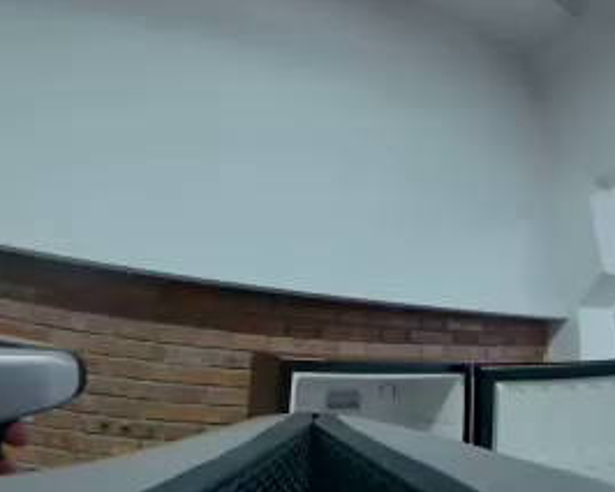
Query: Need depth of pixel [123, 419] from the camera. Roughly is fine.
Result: 0.9 m, roughly.
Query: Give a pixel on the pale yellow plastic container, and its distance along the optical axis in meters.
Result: I don't see any pale yellow plastic container in this image.
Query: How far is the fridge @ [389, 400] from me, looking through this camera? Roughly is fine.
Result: About 0.8 m from the camera.
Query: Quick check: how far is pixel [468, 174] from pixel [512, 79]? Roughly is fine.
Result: The distance is about 0.9 m.
